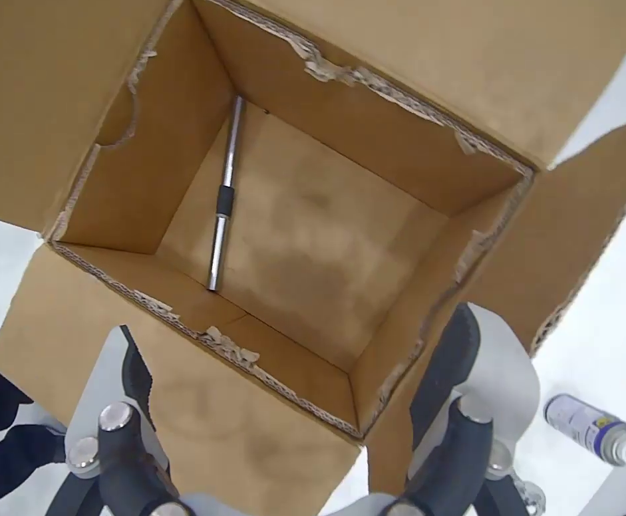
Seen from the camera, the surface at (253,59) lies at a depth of 30.8 centimetres.
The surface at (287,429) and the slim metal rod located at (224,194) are 27.0 centimetres apart.
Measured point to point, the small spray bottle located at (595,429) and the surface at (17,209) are 56.0 centimetres apart.
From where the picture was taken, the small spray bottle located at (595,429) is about 30.7 centimetres away.
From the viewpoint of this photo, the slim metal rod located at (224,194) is 38.7 centimetres away.
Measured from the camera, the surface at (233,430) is 23.5 centimetres away.
